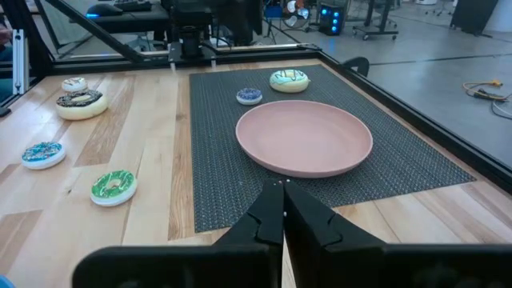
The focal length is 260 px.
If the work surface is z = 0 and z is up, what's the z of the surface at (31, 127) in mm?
~0 millimetres
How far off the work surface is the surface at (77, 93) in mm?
~32 millimetres
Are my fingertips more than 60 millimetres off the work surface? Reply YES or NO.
YES
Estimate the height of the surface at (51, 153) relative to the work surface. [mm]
~17 millimetres
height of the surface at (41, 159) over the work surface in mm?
~16 millimetres
